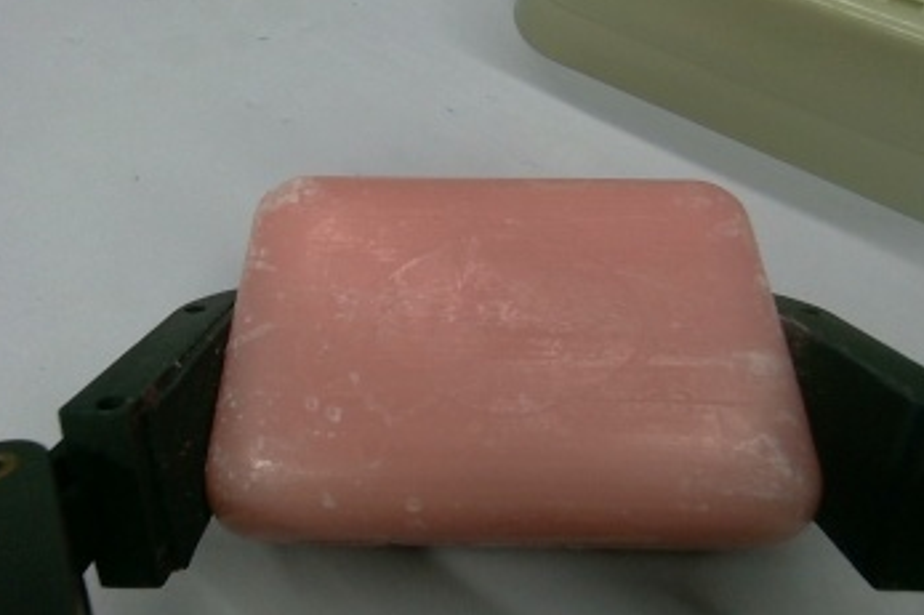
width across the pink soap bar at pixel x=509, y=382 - 4.7 cm
